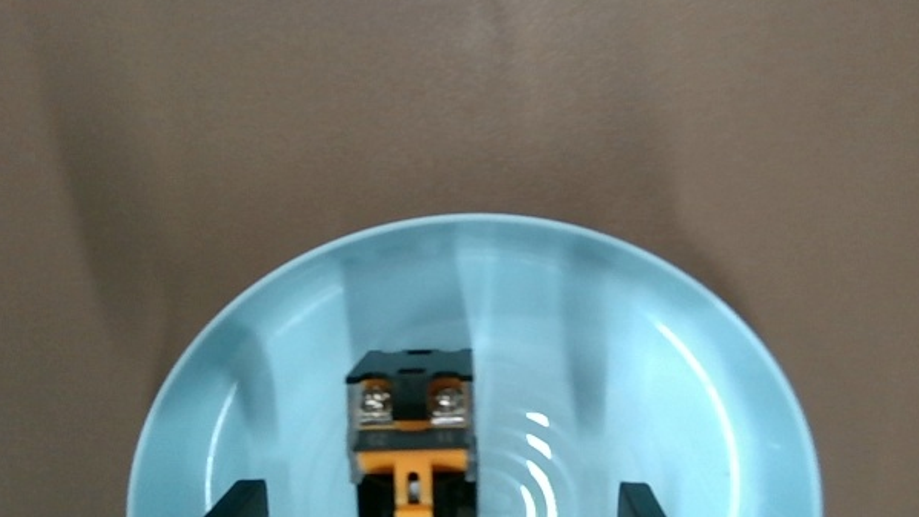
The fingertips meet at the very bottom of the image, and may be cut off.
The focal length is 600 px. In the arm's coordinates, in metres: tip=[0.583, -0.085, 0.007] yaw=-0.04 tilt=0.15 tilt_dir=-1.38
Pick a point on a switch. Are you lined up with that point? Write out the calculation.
Switch: pixel (416, 491)
Where the gripper would land: (443, 515)
Gap right in the picture ≈ -0.005 m
Gap up in the picture ≈ 0.023 m
Picture right, in the arm's axes = (cos(yaw), sin(yaw)) = (cos(-0.04), sin(-0.04)) = (0.999, -0.040)
Picture up, in the arm's axes = (-sin(yaw), cos(yaw)) = (0.040, 0.999)
Move = gap right × picture right + gap up × picture up = -0.005 × (0.999, -0.040) + 0.023 × (0.040, 0.999) = (-0.004, 0.023) m
Target = tip + move = (0.583, -0.085) + (-0.004, 0.023) = (0.579, -0.062) m
Length of the move = √((-0.004)² + 0.023²) = 0.023 m
Lined up (within 0.02 m)? 0.023 ≥ 0.02, so no
